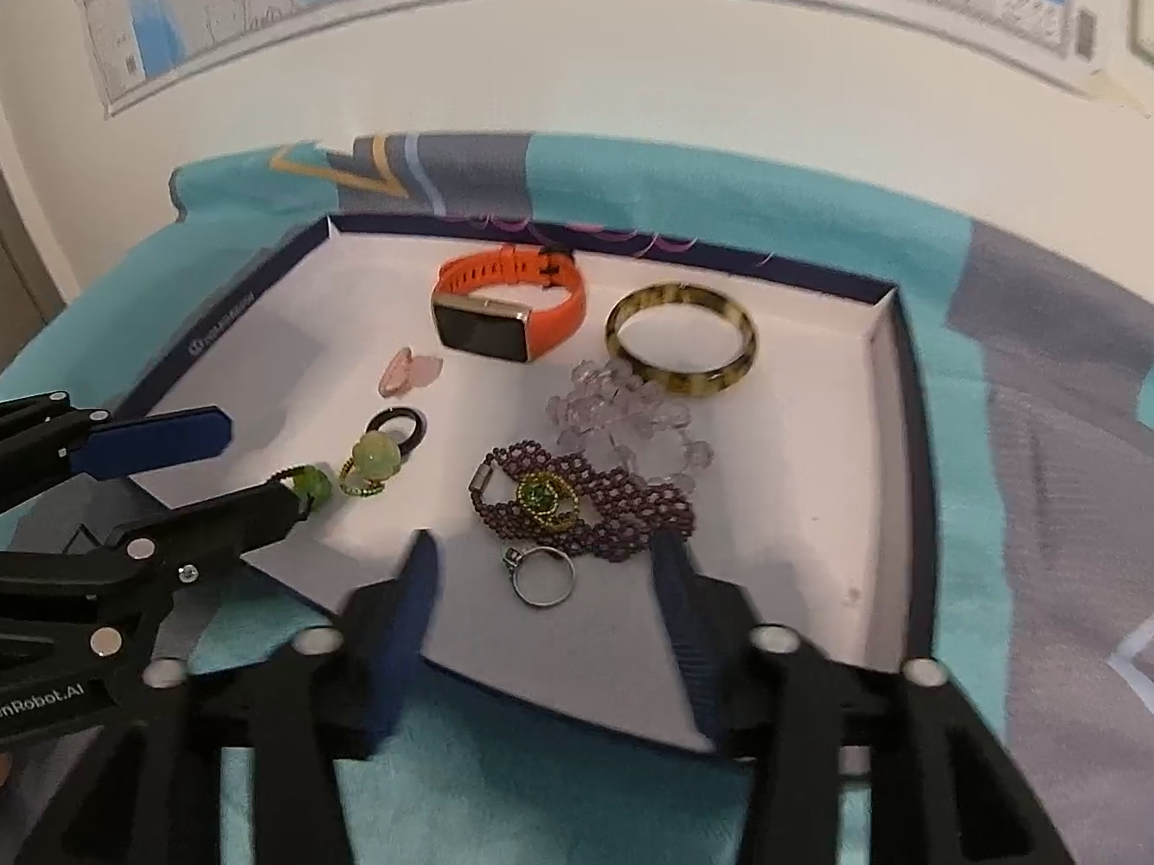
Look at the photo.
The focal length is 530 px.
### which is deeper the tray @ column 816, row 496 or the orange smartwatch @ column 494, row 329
My answer is the orange smartwatch.

